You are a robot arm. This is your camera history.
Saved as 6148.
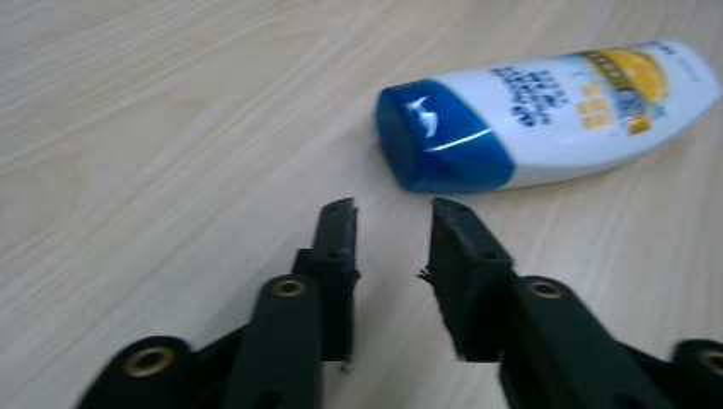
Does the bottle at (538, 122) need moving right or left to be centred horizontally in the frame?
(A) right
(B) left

B

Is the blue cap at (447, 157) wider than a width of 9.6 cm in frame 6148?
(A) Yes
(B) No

B

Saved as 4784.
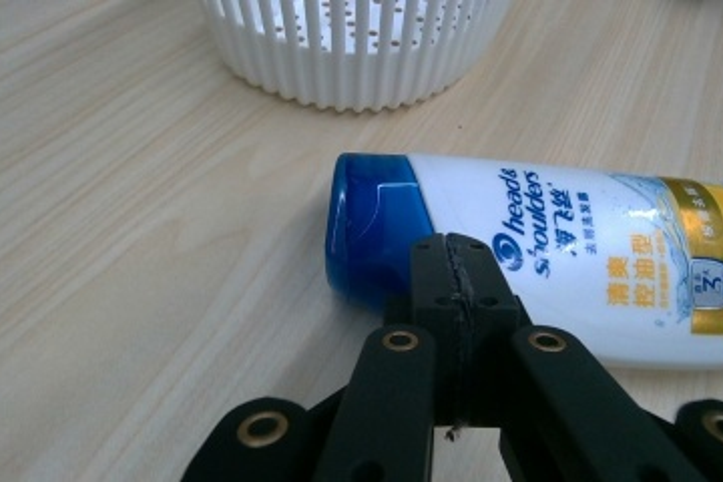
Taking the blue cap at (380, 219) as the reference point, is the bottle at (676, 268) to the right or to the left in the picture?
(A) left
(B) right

B

